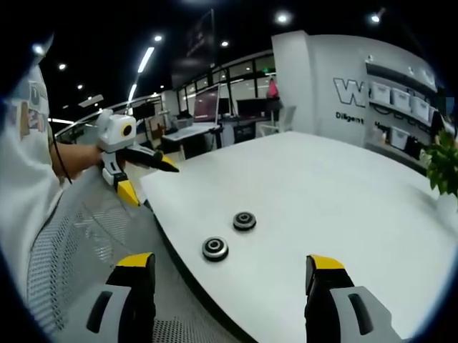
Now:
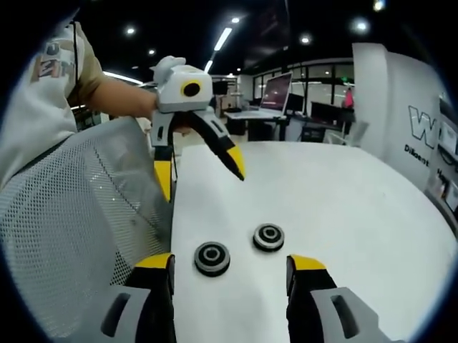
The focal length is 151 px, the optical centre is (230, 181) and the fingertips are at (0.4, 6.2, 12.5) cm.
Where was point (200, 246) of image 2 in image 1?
[204, 242]
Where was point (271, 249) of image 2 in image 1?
[248, 227]
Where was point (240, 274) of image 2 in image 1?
[237, 252]
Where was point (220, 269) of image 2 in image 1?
[224, 253]
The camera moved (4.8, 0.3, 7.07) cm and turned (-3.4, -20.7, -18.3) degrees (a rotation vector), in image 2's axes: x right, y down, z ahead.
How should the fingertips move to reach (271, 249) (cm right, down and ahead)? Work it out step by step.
In image 1: (248, 227)
Lens distortion: too large to triangulate
Depth ≈ 17.6 cm
Right of the camera ≈ 5.2 cm
Down from the camera ≈ 8.7 cm
Offset = (right, down, depth) − fingertips = (5.2, 8.7, 17.6) − (0.4, 6.2, 12.5) = (4.8, 2.5, 5.1) cm
Between the fingers? no
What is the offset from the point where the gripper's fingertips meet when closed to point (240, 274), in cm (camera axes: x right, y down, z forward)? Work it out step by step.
In image 1: (237, 252)
Lens distortion: too large to triangulate
Depth ≈ 15.7 cm
Right of the camera ≈ 1.2 cm
Down from the camera ≈ 11.1 cm
Offset = (right, down, depth) − fingertips = (1.2, 11.1, 15.7) − (0.4, 6.2, 12.5) = (0.8, 4.9, 3.2) cm
Between the fingers? no
